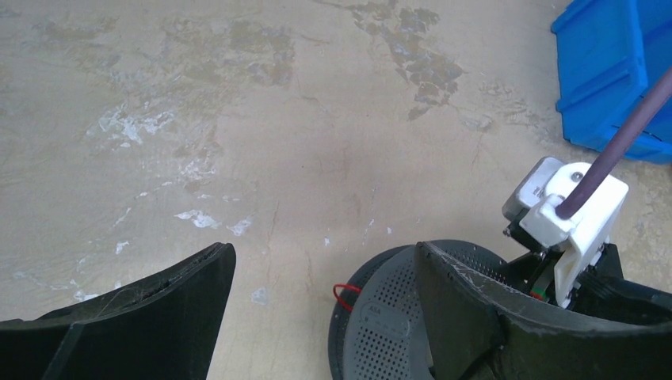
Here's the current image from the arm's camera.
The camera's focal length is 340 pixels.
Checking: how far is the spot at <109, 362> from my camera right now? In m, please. 0.069 m.
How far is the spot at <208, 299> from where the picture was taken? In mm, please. 119 mm.
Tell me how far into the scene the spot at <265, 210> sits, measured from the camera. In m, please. 0.348 m.
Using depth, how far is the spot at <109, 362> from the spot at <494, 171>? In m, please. 0.439 m.
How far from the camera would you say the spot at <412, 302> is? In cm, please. 29.4 cm.
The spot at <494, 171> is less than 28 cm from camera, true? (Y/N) N.
